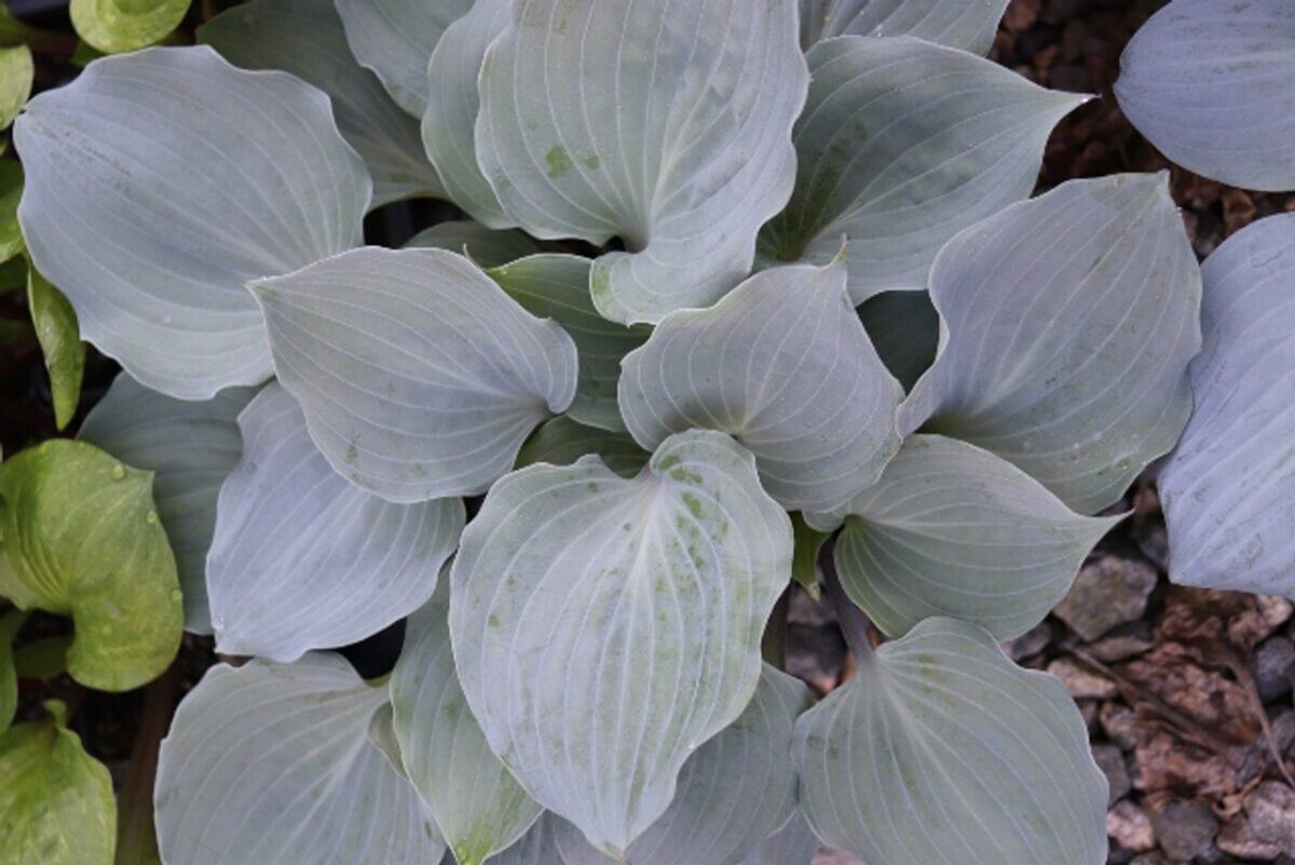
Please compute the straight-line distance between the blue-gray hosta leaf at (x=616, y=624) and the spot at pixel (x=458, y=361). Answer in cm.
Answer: 8.9 cm.
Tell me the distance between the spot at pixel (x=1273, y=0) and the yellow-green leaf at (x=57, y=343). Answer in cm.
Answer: 38.3 cm.
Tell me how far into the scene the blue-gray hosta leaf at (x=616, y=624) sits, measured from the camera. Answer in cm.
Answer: 53.1 cm.
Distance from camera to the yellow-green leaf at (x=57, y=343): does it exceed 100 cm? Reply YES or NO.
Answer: NO.
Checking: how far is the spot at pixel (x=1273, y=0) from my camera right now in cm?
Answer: 57.6 cm.
